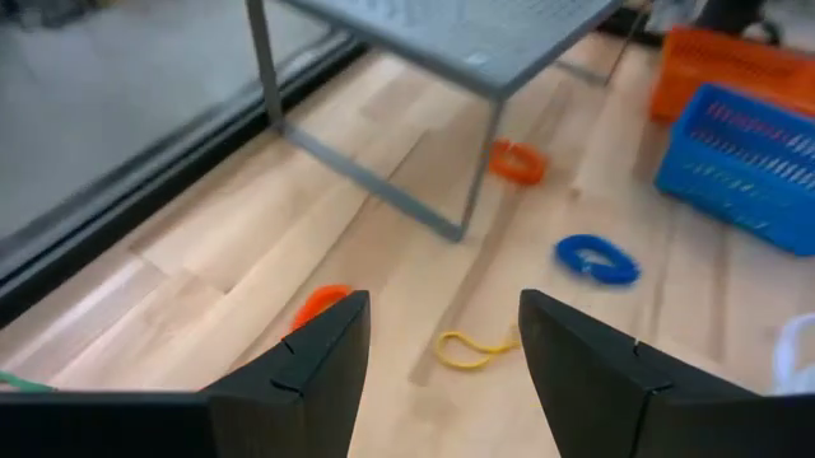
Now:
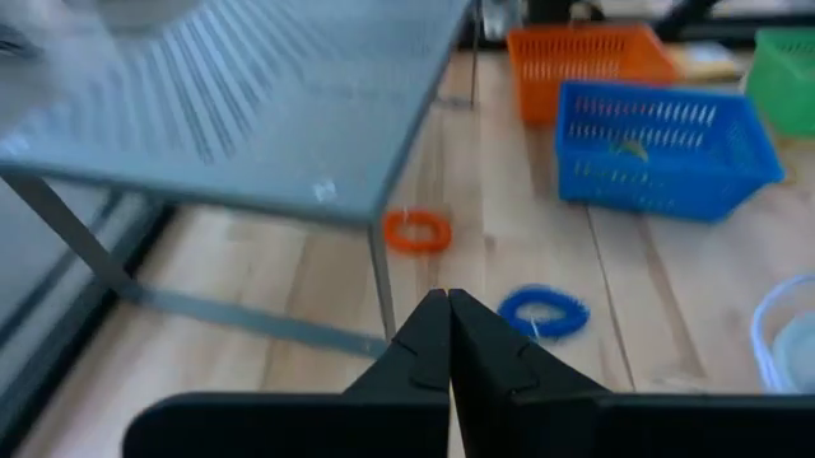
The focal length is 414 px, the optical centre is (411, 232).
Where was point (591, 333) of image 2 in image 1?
[632, 293]
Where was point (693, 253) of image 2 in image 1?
[764, 274]
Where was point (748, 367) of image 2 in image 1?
[769, 374]
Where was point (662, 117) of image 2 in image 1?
[793, 149]
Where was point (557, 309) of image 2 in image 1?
[612, 262]
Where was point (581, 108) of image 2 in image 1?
[713, 112]
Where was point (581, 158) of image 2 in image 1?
[692, 149]
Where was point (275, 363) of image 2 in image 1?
[365, 212]
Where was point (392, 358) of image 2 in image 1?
on the gripper
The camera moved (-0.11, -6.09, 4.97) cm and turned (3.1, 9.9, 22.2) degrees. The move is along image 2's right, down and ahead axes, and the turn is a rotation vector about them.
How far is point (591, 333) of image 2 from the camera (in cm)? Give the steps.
Match in image 1: (632, 293)
Lens distortion: small
Corrected for the turn = (632, 293) rotated by (-3.1, -9.9, -22.2) degrees = (559, 241)
Disparity in y = 241 - 333 = -92 px
Pixels from centre = 241 - 232 = 9 px
Depth = (focal length * move down - pixels from centre * move ahead) / disparity = (414 * (-6.09) - 9 * 4.97) / (-92) = (-2521.26 - 44.73) / (-92) = -2565.99 / (-92) = 27.9 cm
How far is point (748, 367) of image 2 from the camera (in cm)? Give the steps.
Match in image 1: (769, 374)
Lens distortion: small
Corrected for the turn = (769, 374) rotated by (-3.1, -9.9, -22.2) degrees = (690, 262)
Disparity in y = 262 - 367 = -105 px
Pixels from centre = 262 - 232 = 30 px
Depth = (focal length * move down - pixels from centre * move ahead) / disparity = (414 * (-6.09) - 30 * 4.97) / (-105) = (-2521.26 - 149.1) / (-105) = -2670.36 / (-105) = 25.4 cm
